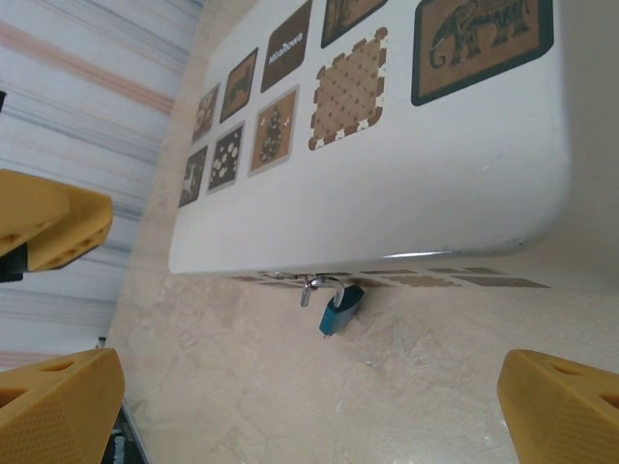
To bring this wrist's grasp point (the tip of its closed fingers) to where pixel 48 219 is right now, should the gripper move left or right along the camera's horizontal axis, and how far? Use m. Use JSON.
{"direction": "left", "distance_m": 0.122}

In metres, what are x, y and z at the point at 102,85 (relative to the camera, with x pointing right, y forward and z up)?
(-0.375, 0.691, 0.264)

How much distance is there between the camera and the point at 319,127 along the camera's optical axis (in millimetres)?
153

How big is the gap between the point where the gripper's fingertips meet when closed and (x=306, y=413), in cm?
16.9

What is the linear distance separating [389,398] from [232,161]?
0.502 feet

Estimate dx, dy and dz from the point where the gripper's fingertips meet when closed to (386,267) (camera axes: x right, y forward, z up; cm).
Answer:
(2.4, 2.7, 2.2)

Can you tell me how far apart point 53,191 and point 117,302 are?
64.0 centimetres

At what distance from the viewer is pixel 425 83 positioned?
11.4 centimetres

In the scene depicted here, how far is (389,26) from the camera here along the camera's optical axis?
0.437 feet

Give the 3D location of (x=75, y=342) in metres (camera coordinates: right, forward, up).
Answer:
(-0.436, 0.712, -0.213)

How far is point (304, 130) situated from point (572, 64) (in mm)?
98

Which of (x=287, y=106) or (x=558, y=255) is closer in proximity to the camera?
(x=558, y=255)

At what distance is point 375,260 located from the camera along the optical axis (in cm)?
11.6

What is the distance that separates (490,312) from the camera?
167 millimetres

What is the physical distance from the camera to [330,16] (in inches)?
6.56

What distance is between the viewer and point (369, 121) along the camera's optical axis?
5.12 inches

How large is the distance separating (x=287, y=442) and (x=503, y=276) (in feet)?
0.634

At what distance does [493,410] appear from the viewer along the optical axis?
0.156 m

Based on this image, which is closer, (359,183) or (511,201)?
(511,201)

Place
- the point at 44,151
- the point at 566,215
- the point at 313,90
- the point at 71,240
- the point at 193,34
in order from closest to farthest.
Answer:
the point at 566,215, the point at 313,90, the point at 71,240, the point at 44,151, the point at 193,34

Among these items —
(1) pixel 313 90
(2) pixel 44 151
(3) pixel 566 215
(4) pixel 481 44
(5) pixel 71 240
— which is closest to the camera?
(3) pixel 566 215

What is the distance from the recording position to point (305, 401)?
0.245 meters

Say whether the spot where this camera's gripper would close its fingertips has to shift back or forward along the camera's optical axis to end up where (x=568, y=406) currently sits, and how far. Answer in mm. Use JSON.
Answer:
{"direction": "back", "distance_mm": 23}

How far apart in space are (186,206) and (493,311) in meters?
0.194

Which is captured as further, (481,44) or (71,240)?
(71,240)

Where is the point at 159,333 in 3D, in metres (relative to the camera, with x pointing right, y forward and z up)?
(-0.188, 0.482, -0.133)

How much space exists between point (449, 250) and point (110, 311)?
78.4cm
